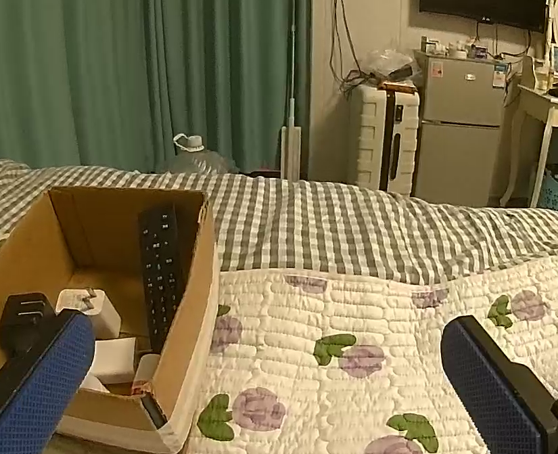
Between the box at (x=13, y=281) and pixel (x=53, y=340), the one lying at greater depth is the box at (x=13, y=281).
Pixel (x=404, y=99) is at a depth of 1.667 m.
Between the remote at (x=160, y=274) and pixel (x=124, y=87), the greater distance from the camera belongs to pixel (x=124, y=87).
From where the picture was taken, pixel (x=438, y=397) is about 0.332 m away.
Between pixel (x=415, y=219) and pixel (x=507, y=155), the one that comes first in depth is pixel (x=415, y=219).
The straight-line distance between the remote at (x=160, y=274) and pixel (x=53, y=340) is 0.285 m.
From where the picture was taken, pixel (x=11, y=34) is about 1.072 m away.
